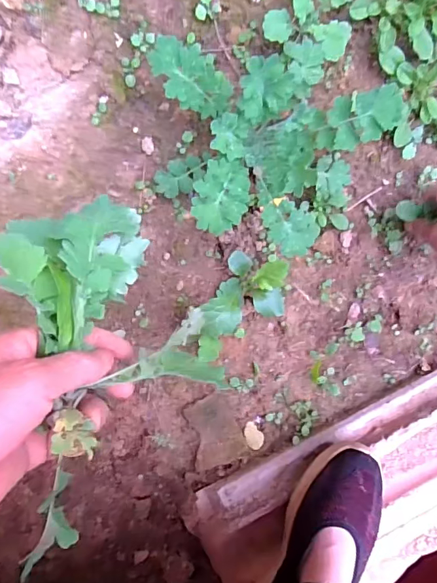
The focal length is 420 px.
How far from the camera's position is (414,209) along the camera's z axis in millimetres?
436

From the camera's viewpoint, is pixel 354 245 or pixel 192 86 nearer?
pixel 192 86

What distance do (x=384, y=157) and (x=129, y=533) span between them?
49.4 centimetres

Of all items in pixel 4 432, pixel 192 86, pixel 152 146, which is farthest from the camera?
pixel 152 146

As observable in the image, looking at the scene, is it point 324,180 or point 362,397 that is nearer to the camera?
point 324,180

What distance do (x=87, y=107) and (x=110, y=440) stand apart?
1.109ft

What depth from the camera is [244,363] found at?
0.47 meters

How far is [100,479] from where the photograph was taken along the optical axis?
46.1cm

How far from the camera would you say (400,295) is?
488mm

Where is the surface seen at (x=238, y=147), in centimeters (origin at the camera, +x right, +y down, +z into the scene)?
(1.7, -12.1, 35.9)

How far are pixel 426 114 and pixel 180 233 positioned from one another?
27.5 centimetres

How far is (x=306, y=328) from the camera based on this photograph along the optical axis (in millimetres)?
479

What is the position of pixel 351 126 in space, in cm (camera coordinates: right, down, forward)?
(11.3, -14.0, 36.1)

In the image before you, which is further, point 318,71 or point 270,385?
point 270,385

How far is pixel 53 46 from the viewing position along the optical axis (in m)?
0.36

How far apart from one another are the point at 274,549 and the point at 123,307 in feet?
0.97

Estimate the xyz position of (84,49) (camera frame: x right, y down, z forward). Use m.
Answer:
(-0.116, -0.210, 0.369)

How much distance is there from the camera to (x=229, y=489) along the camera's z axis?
1.475ft

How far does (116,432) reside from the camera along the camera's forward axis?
0.46m

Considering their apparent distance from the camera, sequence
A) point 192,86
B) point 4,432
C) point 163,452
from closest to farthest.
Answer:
1. point 4,432
2. point 192,86
3. point 163,452

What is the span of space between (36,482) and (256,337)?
277 millimetres

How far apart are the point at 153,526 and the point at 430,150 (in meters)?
0.52

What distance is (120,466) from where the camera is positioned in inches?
18.22
